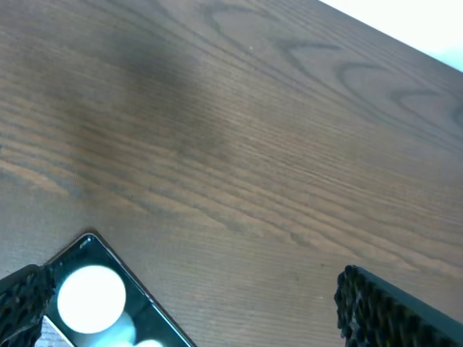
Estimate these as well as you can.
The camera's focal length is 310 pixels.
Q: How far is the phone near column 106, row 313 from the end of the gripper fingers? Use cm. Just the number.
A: 20.9
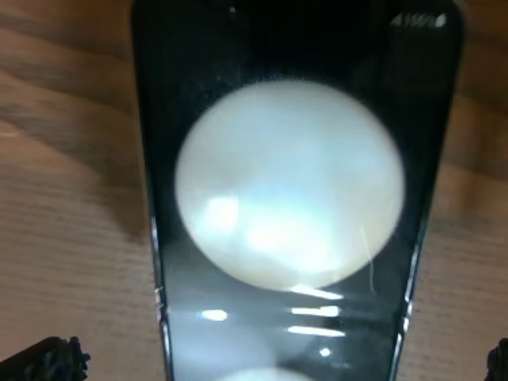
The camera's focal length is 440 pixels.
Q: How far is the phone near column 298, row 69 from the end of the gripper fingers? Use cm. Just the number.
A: 6.4
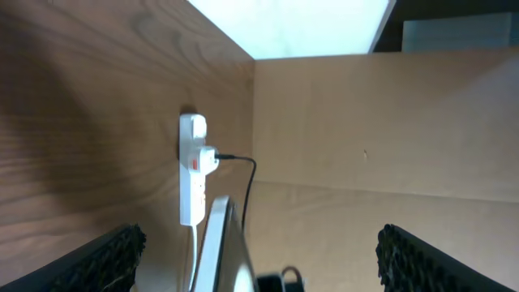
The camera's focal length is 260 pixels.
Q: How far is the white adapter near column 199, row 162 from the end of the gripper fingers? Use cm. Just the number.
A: 37.4
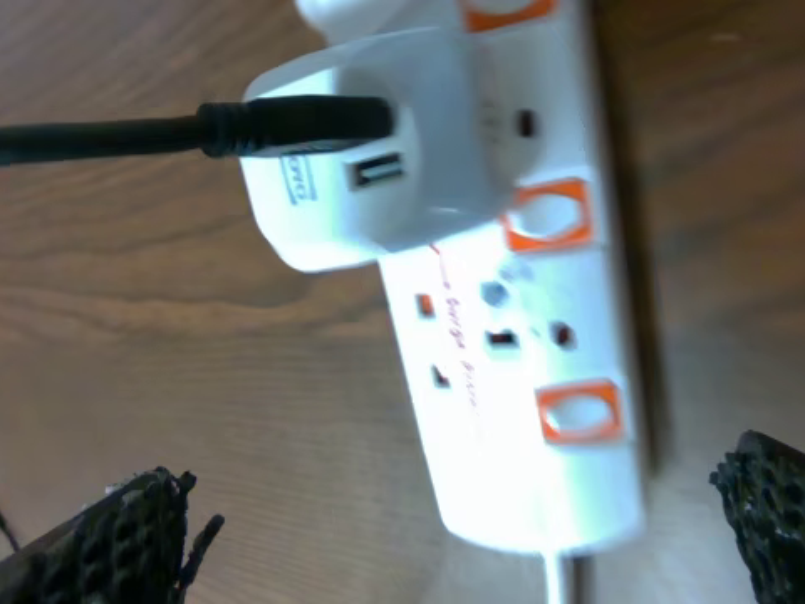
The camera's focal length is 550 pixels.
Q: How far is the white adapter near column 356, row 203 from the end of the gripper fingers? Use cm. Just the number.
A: 6.3
